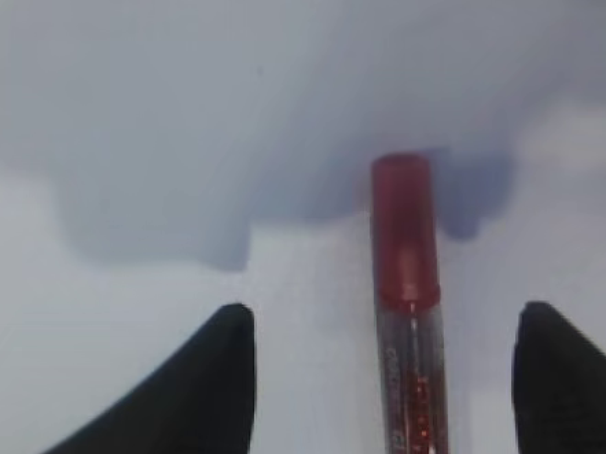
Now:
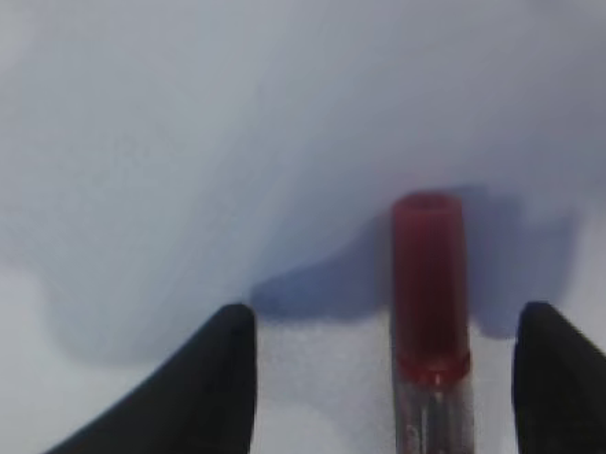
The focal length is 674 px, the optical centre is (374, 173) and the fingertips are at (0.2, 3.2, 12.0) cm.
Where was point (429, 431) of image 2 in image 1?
[406, 351]
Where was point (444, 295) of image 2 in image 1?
[416, 237]
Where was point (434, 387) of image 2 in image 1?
[410, 314]
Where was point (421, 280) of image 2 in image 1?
[396, 225]
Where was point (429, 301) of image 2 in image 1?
[403, 242]
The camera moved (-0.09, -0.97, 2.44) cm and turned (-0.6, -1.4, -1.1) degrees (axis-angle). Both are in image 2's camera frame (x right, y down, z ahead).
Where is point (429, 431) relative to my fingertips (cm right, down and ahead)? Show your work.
In image 1: (406, 351)
Lens distortion: small
With the camera's turn undone = (406, 351) rotated by (0.6, 1.4, 1.1) degrees = (419, 344)
Shift in y = 344 - 431 = -87 px
Pixels from centre = 344 - 173 = 171 px
Depth = (focal length * move down - pixels from centre * move ahead) / shift = (674 * (-0.97) - 171 * 2.44) / (-87) = (-653.78 - 417.24) / (-87) = -1071.02 / (-87) = 12.3 cm
Right of the camera = (x - centre x) * depth / focal length = (429 - 374) * 12.3 / 674 = 1.0 cm
Down from the camera = (y - centre y) * depth / focal length = (431 - 173) * 12.3 / 674 = 4.7 cm
Offset = (right, down, depth) - fingertips = (1.0, 4.7, 12.3) - (0.2, 3.2, 12.0) = (0.8, 1.5, 0.3) cm
Is that point where the fingertips would close? maybe
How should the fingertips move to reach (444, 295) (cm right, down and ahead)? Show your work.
In image 1: (416, 237)
Lens distortion: small
With the camera's turn undone = (416, 237) rotated by (0.6, 1.4, 1.1) degrees = (431, 231)
Shift in y = 231 - 295 = -64 px
Pixels from centre = 231 - 173 = 58 px
Depth = (focal length * move down - pixels from centre * move ahead) / shift = (674 * (-0.97) - 58 * 2.44) / (-64) = (-653.78 - 141.52) / (-64) = -795.3 / (-64) = 12.4 cm
Right of the camera = (x - centre x) * depth / focal length = (444 - 374) * 12.4 / 674 = 1.3 cm
Down from the camera = (y - centre y) * depth / focal length = (295 - 173) * 12.4 / 674 = 2.2 cm
Offset = (right, down, depth) - fingertips = (1.3, 2.2, 12.4) - (0.2, 3.2, 12.0) = (1.1, -1.0, 0.4) cm
Is that point where the fingertips would close? maybe
